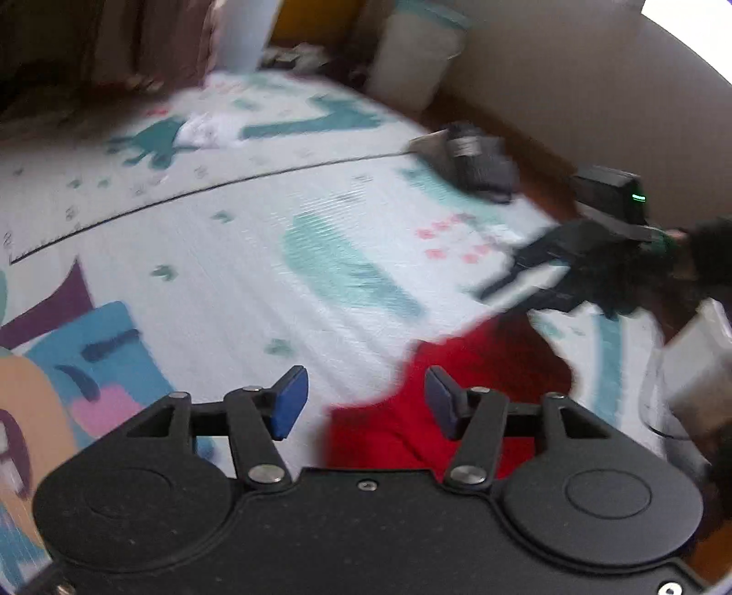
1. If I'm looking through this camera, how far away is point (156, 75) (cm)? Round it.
43 centimeters
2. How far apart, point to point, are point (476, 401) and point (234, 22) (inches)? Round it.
46 inches
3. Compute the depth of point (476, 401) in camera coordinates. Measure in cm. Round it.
10 centimeters
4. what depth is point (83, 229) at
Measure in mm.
285 millimeters
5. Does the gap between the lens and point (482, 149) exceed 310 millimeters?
yep
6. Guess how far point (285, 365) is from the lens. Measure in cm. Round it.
28 centimeters
